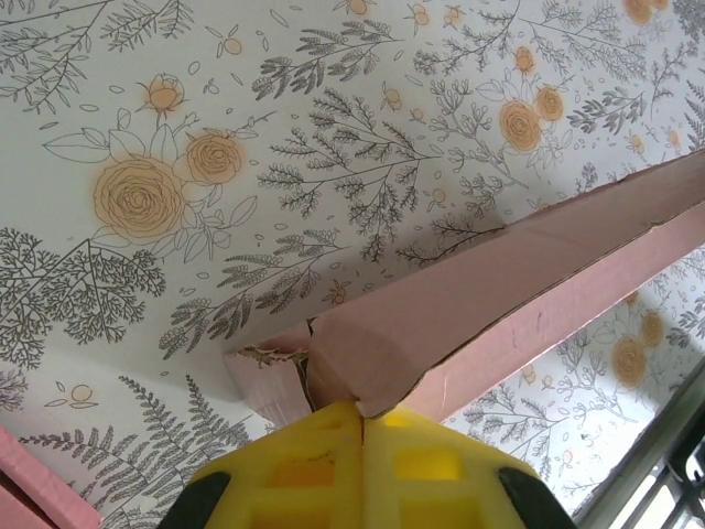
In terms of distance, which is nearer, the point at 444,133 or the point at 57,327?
the point at 57,327

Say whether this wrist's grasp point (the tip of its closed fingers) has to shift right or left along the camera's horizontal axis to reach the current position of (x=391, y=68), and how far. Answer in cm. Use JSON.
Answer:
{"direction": "right", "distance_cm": 2.1}

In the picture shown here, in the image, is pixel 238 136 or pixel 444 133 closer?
pixel 238 136

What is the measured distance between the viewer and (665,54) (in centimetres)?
41.1

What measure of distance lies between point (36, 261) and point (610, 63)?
444mm

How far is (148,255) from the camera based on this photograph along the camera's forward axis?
7.99 inches

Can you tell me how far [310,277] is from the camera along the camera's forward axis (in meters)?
0.235

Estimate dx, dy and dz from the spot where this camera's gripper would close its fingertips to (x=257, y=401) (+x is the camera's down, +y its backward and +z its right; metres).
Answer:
(0.027, -0.100, -0.047)

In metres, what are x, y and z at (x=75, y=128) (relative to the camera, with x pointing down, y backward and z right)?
(-0.063, -0.197, -0.130)

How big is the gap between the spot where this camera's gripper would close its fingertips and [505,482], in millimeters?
39

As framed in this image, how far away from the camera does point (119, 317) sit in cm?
19.5

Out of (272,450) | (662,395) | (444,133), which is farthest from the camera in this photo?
(662,395)

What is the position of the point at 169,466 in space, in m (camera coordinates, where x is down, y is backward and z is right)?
(0.093, -0.196, -0.086)

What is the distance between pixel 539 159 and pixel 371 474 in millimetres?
312

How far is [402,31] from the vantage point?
0.925 feet

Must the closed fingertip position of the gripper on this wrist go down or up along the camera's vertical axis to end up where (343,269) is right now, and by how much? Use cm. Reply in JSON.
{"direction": "up", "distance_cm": 3.2}

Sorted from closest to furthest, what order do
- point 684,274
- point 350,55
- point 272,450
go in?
point 272,450
point 350,55
point 684,274

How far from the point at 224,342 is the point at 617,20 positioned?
17.07 inches

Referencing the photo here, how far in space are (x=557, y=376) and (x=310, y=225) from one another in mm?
206

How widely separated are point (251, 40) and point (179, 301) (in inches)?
5.85

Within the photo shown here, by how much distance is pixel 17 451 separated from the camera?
0.163 m

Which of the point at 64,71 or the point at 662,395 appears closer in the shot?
the point at 64,71

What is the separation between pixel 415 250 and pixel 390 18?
154 millimetres

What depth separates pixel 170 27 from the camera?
0.721ft

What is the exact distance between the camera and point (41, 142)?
0.190m

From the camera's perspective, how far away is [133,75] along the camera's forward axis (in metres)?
0.210

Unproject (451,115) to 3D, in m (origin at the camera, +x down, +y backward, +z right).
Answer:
(-0.102, -0.290, 0.064)
